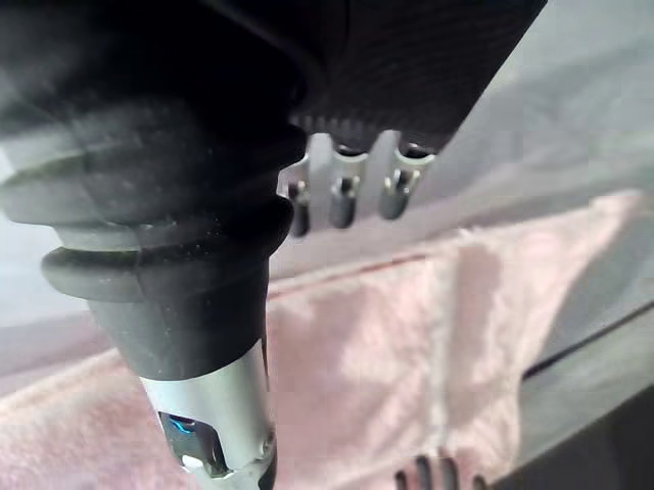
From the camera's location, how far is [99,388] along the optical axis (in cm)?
18.8

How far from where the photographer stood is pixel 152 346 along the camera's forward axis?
0.064 meters

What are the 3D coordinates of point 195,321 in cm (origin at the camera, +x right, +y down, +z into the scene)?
(-2.5, 1.3, 6.2)

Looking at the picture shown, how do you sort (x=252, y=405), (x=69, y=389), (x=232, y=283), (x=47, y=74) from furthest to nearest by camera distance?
(x=69, y=389) > (x=252, y=405) > (x=232, y=283) > (x=47, y=74)

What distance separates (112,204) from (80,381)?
19.1cm

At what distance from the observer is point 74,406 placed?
0.187 m

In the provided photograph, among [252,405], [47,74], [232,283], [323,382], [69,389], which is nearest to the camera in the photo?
[47,74]

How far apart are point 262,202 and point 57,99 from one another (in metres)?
0.033

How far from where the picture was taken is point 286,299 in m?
0.208

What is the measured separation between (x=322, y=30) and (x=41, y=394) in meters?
0.235

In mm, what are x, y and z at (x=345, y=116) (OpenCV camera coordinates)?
(7, -35, 77)

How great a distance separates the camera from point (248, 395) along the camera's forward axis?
82 millimetres

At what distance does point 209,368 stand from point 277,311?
0.140 m

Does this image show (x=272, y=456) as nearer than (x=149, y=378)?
No

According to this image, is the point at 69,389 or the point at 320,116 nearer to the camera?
the point at 320,116

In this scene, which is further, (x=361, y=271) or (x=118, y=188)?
(x=361, y=271)

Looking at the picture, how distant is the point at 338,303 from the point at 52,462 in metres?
0.212

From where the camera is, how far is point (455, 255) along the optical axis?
0.808ft

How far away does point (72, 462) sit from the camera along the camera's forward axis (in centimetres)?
20.2

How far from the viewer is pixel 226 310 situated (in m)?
0.065

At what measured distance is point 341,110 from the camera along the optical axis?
75mm

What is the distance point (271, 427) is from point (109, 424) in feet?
0.550

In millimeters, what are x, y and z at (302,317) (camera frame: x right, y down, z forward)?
(-11, 43, 218)
